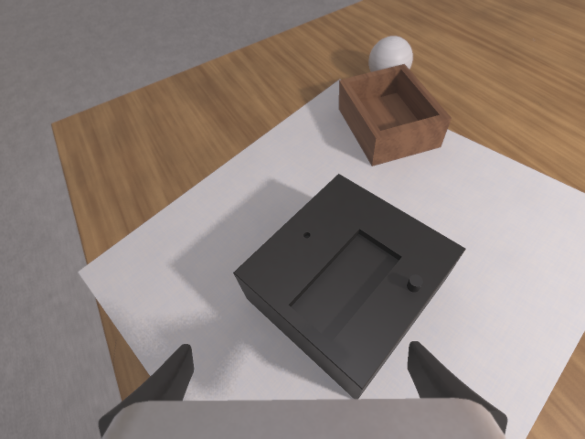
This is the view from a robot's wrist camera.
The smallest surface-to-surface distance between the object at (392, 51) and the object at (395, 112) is 0.5 cm.
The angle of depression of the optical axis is 55 degrees.
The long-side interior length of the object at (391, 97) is 7.0 cm.
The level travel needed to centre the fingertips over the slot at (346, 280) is 5.3 cm.
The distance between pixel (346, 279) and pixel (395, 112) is 19.3 cm.
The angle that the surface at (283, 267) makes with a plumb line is 90 degrees.
